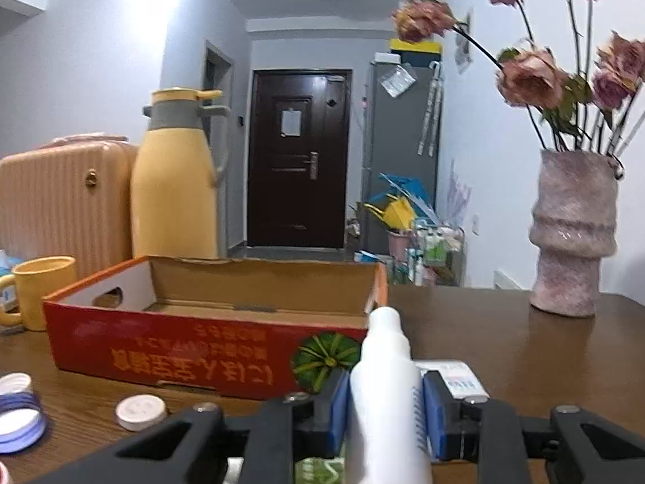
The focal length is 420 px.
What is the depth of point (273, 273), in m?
0.53
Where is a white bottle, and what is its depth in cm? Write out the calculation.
Position in the image: (387, 404)
Opposite edges: (350, 400), (421, 400)
Apparent span = 421 − 350 = 71 px
Physical span ≈ 2.1 cm
Depth = focal length × physical span ÷ apparent span = 420 × 2.1 ÷ 71 = 12.4 cm
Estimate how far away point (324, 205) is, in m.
4.84
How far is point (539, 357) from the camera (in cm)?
44.5
